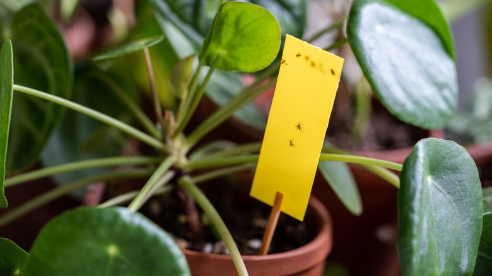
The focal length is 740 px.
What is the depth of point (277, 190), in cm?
33.3
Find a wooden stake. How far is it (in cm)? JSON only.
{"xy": [271, 224], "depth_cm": 33.7}
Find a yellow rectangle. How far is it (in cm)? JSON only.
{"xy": [296, 125], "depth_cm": 31.4}
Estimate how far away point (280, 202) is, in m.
0.33
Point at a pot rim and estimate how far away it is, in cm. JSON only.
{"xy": [296, 254], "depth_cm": 33.6}
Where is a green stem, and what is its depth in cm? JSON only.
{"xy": [322, 157], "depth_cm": 32.8}
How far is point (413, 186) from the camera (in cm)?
27.2
